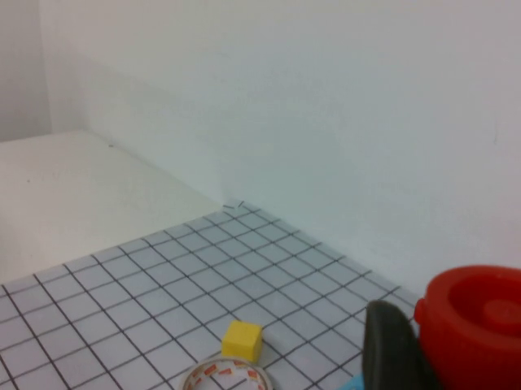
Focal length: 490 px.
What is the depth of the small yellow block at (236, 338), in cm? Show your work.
True size: about 4.2 cm
Opposite edges: (223, 336), (261, 344)
Size in the image = sqrt((261 - 223)^2 + (344 - 336)^2) = 39 px
Distance = focal length * true size / size in the image = 490 * 4.2 / 39 = 52.8 cm
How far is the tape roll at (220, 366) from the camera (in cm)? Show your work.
True size: about 8.0 cm
Opposite edges: (186, 373), (265, 373)
Size in the image = 265 - 186 = 79 px
Distance = focal length * true size / size in the image = 490 * 8.0 / 79 = 49.6 cm
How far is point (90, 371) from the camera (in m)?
0.514
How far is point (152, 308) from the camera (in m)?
0.611
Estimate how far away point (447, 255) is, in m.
0.619
